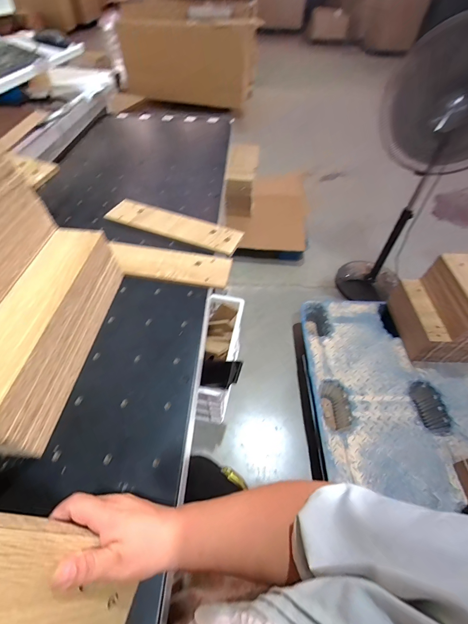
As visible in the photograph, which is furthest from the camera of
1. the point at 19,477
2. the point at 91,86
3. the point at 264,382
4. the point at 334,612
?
the point at 264,382

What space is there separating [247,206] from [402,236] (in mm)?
984

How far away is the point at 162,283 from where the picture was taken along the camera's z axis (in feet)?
2.038

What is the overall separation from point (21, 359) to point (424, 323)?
4.704 ft

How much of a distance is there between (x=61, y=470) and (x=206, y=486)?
284mm

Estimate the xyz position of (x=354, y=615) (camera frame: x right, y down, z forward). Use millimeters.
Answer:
(72, 183, 169)

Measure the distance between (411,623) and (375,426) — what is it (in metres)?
1.176

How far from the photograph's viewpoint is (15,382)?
362 mm

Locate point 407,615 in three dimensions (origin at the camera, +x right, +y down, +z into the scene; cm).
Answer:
(9.5, 16.6, 15.3)

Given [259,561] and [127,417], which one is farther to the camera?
[127,417]

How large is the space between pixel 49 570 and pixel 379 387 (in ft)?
4.339

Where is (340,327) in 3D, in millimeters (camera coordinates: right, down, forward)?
(544, 81, 1430)

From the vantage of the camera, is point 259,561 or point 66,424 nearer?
point 259,561

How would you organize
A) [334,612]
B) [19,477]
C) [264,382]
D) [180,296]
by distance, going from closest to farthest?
[334,612], [19,477], [180,296], [264,382]

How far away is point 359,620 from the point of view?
166mm

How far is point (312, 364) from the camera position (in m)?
1.330

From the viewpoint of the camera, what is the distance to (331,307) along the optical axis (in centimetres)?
149.8

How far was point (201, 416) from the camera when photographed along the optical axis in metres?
1.325

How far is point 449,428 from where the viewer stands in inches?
46.73

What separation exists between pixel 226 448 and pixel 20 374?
108.2cm

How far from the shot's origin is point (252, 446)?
4.246 ft

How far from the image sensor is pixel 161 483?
39.6 centimetres

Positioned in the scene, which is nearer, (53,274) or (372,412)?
(53,274)
